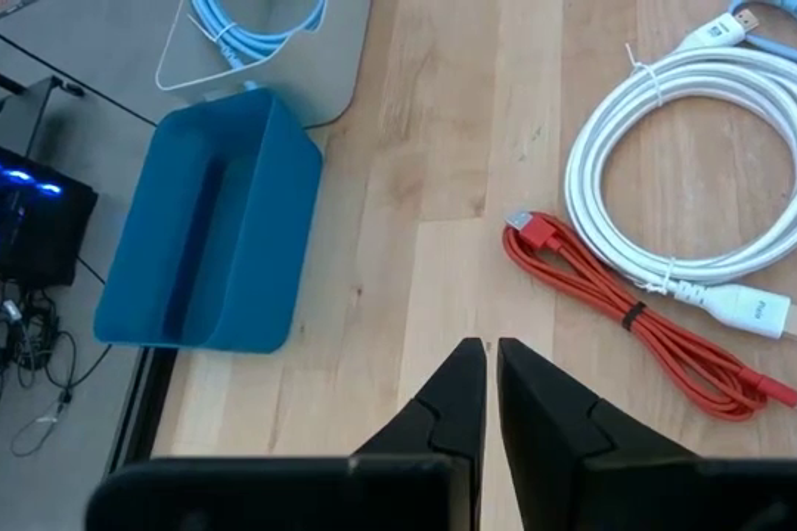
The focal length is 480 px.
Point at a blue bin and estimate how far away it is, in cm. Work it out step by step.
Pixel: (199, 292)
Endpoints: (188, 347), (237, 97)
Apparent size = √((237 − 188)² + (347 − 97)²) = 255 px
True size ≈ 19.7 cm
Distance from the camera = focal length × true size / apparent size = 480 × 19.7 / 255 = 37.1 cm
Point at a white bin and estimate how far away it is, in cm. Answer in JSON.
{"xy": [309, 71], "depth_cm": 34.9}
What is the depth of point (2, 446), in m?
1.823
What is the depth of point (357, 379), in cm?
30.9
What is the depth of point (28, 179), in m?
1.922
